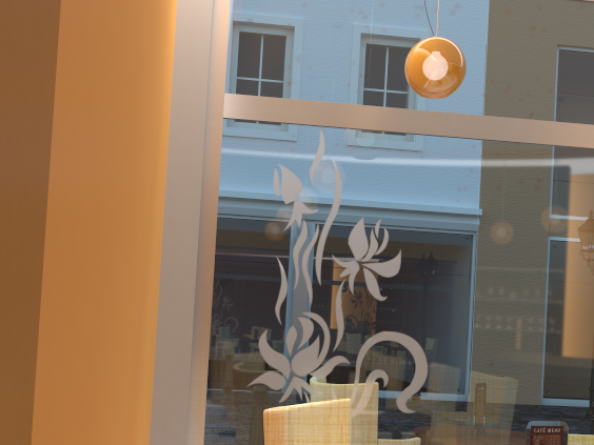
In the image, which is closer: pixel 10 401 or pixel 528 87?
pixel 10 401

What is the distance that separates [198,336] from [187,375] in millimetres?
236

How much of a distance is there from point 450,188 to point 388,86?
71 cm

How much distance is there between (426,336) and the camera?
5446mm

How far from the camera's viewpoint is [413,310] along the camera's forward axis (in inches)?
215

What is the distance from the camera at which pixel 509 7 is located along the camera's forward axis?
224 inches

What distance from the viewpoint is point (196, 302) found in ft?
17.4

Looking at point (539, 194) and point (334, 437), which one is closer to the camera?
point (334, 437)

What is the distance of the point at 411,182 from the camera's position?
5.52 meters

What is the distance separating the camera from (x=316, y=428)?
412 cm

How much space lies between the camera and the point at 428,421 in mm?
5396

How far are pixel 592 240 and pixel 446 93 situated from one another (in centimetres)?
166

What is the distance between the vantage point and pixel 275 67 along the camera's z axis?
5.50 m

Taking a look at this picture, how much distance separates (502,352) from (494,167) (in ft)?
3.63

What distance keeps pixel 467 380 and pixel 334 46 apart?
2.11 meters

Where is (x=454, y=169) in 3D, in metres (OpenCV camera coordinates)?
(0.94, -0.31, 5.56)

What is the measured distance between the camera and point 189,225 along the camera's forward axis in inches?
207

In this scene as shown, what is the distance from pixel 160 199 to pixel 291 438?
1.63 m

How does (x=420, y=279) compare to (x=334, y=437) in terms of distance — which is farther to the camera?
(x=420, y=279)

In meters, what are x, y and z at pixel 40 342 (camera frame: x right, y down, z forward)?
(-0.34, 0.16, 1.25)

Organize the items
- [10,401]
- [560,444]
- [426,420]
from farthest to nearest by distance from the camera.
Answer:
[426,420] → [560,444] → [10,401]

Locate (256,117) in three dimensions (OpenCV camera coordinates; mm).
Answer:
(-233, -605, 5450)

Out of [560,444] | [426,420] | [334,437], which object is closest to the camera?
[560,444]
